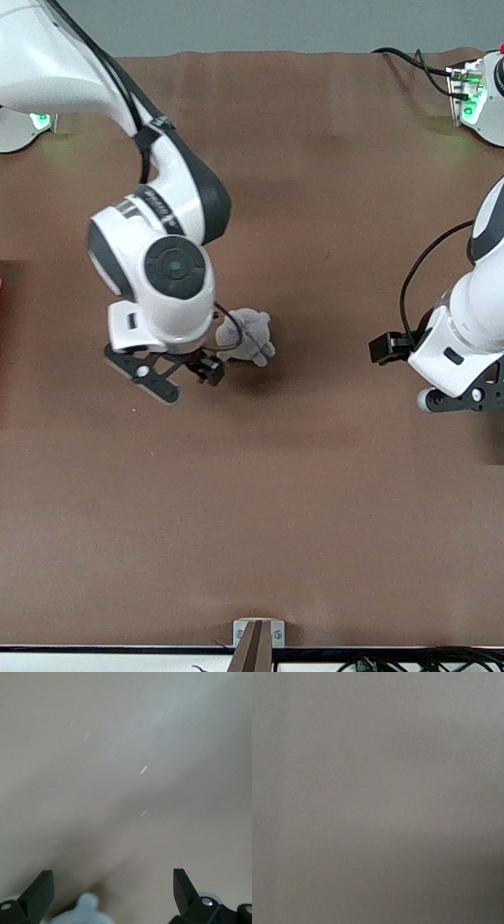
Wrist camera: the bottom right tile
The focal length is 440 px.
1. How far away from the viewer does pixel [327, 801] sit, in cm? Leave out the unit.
38.4
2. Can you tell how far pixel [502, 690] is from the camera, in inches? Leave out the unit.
14.9
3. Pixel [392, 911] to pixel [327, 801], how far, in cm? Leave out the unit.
12.3
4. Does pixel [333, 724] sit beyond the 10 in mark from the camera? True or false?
True
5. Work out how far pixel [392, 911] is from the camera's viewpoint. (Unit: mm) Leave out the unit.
413
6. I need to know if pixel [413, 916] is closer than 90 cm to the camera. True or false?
True
